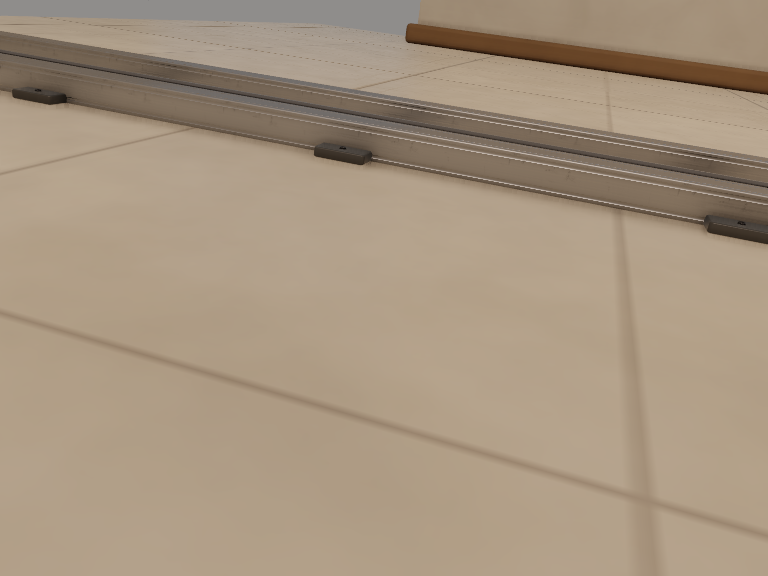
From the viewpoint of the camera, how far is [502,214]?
0.595 metres

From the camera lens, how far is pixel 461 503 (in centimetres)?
23.8

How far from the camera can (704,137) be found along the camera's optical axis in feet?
4.110

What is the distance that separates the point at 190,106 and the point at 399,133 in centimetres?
26.2

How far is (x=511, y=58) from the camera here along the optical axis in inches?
116.31

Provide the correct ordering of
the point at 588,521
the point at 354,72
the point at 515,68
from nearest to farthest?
1. the point at 588,521
2. the point at 354,72
3. the point at 515,68

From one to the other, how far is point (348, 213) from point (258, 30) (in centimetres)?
235.2

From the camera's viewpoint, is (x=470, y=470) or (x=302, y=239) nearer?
(x=470, y=470)

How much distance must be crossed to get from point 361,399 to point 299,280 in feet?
0.434

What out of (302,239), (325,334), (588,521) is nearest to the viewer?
(588,521)

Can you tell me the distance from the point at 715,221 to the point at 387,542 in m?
0.532

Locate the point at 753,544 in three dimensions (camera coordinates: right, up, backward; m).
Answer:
(0.136, -0.095, -0.237)

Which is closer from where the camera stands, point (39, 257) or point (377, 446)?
point (377, 446)

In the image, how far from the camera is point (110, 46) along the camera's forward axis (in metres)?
1.463

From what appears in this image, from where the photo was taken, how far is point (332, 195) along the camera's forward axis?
58.5cm

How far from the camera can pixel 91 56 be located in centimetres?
104.3

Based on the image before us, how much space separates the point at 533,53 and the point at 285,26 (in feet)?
3.958

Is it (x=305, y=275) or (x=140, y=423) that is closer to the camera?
(x=140, y=423)

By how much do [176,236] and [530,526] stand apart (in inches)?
12.49

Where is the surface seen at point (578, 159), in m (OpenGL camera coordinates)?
(0.204, 0.135, -0.673)

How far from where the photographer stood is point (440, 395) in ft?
0.995

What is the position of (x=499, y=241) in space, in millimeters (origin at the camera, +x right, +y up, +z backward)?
(94, 38, -522)

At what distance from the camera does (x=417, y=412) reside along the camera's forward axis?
0.946 feet
